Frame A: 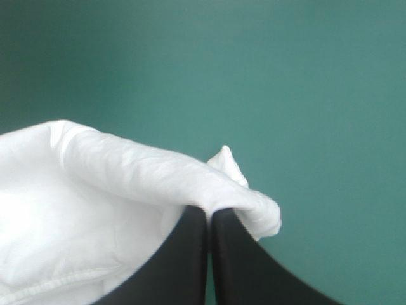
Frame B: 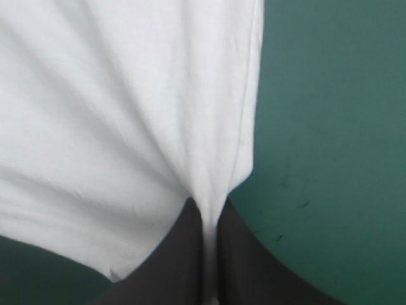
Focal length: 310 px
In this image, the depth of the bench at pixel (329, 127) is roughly 238 mm.
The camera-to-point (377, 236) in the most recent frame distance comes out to 242 mm.
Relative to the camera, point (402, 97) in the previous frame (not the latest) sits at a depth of 248 mm.
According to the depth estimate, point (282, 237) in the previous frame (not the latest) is 220 mm from the camera.
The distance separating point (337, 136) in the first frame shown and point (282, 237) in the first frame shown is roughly 86 mm.
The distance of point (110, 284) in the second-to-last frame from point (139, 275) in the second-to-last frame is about 135 mm.
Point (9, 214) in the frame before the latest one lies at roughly 186 mm from the camera.
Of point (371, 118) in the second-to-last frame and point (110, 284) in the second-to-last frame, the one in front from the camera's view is point (110, 284) in the second-to-last frame.
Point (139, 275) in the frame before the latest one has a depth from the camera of 71 mm.
